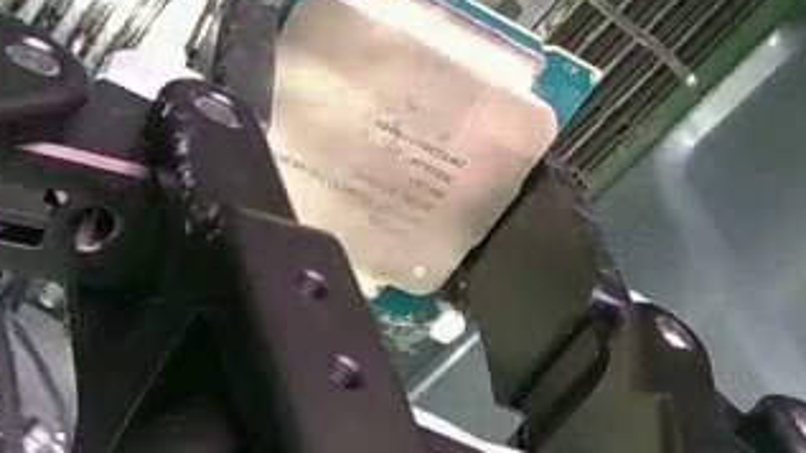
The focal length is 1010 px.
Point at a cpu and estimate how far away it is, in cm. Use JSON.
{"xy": [408, 143], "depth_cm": 14.5}
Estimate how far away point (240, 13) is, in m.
0.14
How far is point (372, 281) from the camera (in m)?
0.16
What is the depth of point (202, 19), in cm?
27.3
